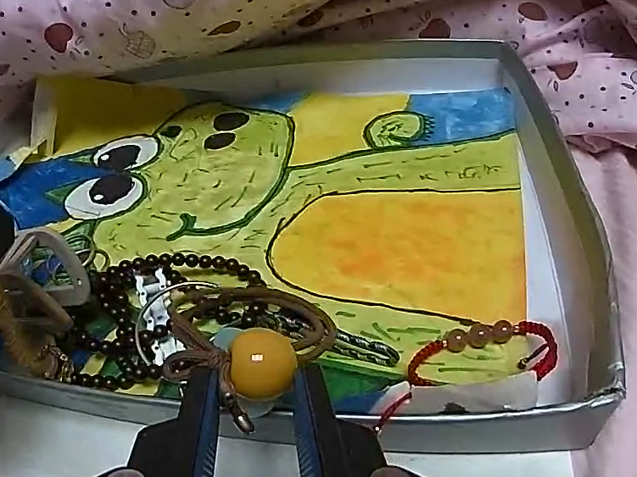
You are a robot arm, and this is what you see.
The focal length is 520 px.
| the yellow bead at pixel (264, 364) aperture needed | 0.016 m |
| lens-to-yellow bead at pixel (264, 364) distance | 0.121 m |
| camera range to the tray | 0.173 m |
